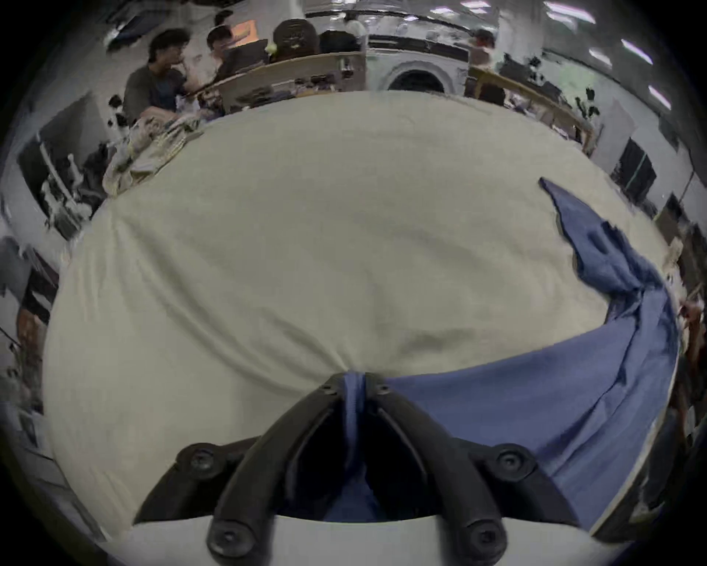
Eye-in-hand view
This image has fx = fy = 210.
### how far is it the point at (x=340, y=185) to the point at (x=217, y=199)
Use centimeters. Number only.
13.2

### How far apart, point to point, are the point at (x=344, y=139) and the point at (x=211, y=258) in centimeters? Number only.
22.0

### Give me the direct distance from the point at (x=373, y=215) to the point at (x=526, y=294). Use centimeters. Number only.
12.8

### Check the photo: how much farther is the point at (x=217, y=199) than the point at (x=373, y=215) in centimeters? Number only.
2.8

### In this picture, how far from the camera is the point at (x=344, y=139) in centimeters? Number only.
23.6

